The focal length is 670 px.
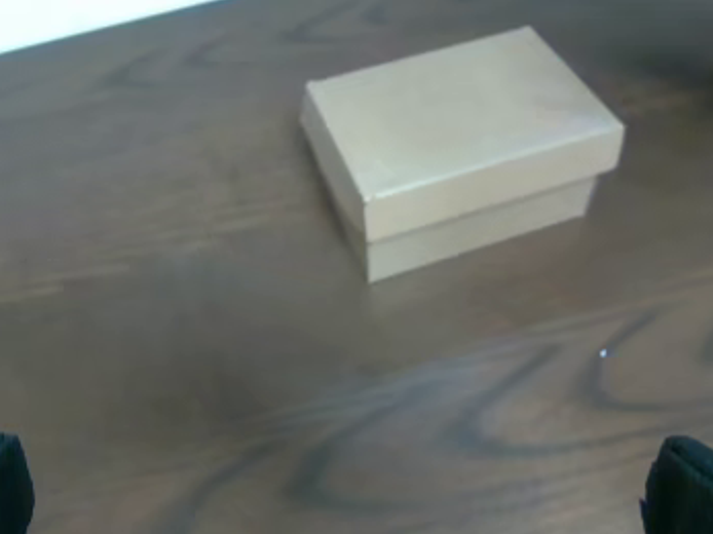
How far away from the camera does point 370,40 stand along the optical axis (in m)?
0.70

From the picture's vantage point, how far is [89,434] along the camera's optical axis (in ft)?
1.55

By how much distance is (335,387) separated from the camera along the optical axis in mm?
486

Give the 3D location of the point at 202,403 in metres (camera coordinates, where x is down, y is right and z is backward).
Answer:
(0.098, -0.111, -0.482)

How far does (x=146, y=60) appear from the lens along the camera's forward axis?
2.302ft

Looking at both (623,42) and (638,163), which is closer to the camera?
(638,163)

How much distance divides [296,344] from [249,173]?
18.1 cm

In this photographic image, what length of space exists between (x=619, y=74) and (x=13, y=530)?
0.68 meters

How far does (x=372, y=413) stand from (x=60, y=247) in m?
0.30

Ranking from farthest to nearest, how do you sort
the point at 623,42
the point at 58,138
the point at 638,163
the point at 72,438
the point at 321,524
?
1. the point at 623,42
2. the point at 58,138
3. the point at 638,163
4. the point at 72,438
5. the point at 321,524

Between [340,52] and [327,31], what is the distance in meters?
0.04

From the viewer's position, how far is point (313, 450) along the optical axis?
18.13 inches

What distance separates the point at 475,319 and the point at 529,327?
0.04m

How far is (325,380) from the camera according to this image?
488mm

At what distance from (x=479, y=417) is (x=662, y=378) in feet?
0.44

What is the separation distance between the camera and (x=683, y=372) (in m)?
0.48

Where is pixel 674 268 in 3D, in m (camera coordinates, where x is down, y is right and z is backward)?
(0.000, 0.249, -0.531)

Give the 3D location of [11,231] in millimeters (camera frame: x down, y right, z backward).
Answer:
(-32, -306, -577)

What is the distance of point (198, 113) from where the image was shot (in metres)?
0.65

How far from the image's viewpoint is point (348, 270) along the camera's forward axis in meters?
0.54

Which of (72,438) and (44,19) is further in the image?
(44,19)

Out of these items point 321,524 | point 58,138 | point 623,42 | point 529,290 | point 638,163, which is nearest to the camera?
point 321,524

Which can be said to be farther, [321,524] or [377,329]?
[377,329]
